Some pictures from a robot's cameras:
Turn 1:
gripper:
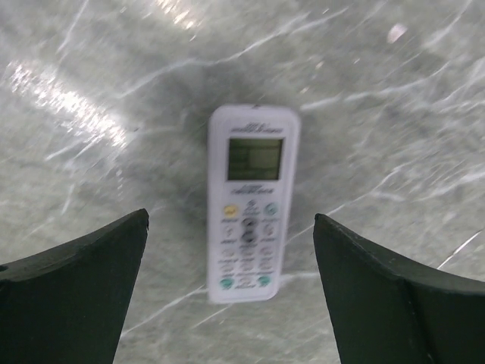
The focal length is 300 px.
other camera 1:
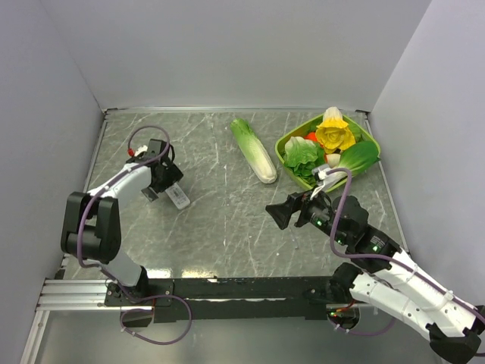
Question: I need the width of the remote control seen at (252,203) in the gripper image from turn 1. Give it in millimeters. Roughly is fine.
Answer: 49

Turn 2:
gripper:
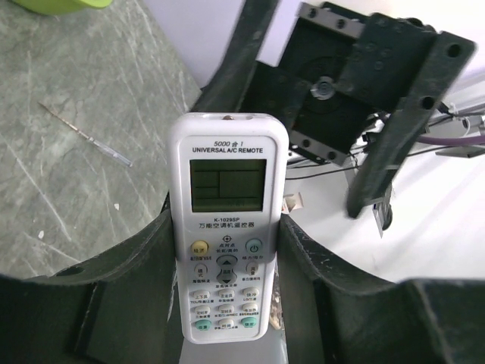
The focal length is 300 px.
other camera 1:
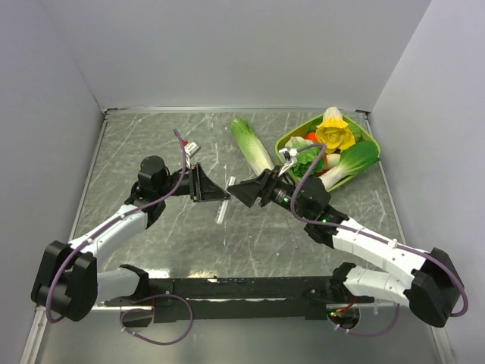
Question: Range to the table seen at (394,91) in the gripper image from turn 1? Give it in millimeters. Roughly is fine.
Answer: 184

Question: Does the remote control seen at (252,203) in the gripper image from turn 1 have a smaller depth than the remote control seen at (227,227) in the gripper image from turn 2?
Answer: No

